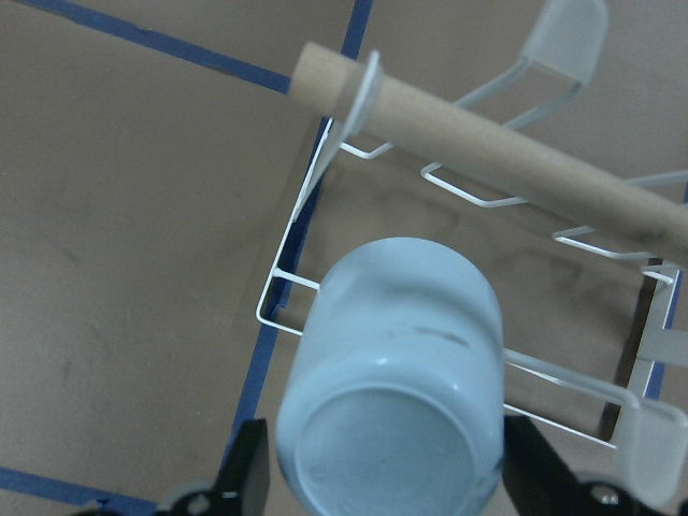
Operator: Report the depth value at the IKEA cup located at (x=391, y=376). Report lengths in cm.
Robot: 11.6 cm
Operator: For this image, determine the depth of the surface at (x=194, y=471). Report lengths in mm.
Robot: 258 mm
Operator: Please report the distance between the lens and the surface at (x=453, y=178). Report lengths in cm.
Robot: 28.8 cm
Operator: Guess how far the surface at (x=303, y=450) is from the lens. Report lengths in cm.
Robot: 12.2 cm
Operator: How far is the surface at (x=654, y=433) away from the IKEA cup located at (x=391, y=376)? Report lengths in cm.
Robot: 7.6 cm
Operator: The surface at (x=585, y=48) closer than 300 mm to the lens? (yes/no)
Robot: Yes
